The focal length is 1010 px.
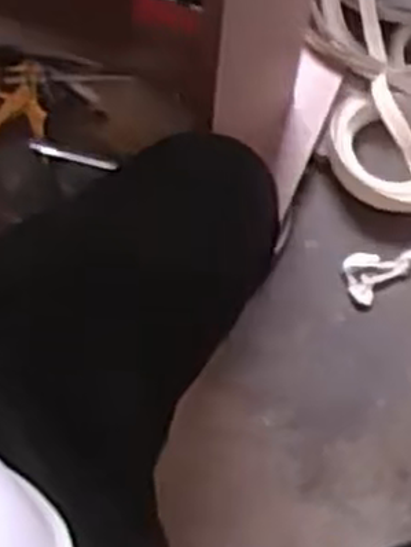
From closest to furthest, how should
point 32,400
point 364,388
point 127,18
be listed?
point 32,400, point 127,18, point 364,388

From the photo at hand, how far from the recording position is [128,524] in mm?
717

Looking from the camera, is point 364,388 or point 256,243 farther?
point 364,388

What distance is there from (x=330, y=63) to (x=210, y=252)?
666 mm

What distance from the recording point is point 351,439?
1222 millimetres

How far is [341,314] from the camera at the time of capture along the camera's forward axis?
127.5cm

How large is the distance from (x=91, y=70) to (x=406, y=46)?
471 mm

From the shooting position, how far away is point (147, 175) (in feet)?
2.555

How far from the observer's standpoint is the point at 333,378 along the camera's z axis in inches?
48.73

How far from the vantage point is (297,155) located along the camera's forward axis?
132.6cm

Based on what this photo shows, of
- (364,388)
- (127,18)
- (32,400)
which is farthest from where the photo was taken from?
(364,388)

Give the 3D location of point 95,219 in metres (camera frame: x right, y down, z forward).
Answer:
(-0.082, -0.041, 0.752)

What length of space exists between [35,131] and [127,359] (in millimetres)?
587

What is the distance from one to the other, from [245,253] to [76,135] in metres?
0.539

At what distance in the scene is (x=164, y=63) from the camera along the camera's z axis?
88.9 centimetres

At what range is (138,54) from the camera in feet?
2.881

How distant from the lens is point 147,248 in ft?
2.491

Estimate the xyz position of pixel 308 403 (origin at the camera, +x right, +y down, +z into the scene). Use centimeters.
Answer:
(12.3, 15.4, 122.9)

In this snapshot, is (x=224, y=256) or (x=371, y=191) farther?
(x=371, y=191)

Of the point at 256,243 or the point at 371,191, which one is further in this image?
the point at 371,191

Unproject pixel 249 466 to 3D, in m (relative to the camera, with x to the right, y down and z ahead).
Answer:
(0.052, 0.224, 1.211)

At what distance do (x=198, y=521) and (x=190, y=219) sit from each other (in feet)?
1.739

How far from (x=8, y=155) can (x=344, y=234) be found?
1.442 feet
